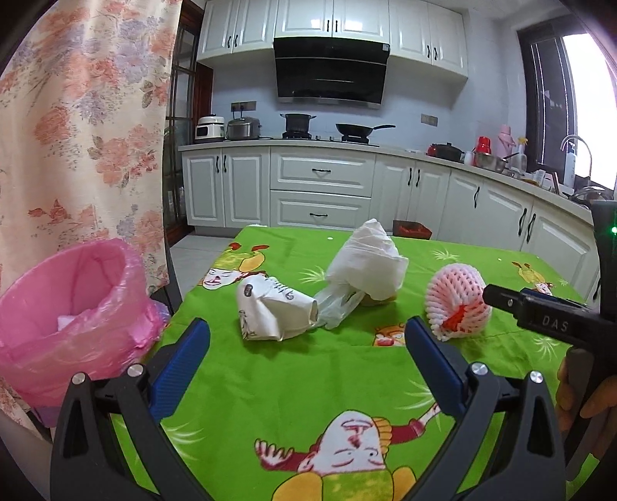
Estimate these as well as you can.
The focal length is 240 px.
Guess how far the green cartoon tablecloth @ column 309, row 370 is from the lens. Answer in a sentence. The camera is 19 cm from the green cartoon tablecloth @ column 309, row 370.
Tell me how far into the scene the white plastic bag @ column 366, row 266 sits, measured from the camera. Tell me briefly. Somewhere near 23 cm.
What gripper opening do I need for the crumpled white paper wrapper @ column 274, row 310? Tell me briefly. Around 8 cm across.
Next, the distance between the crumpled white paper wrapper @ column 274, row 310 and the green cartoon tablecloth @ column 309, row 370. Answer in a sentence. The distance is about 6 cm.
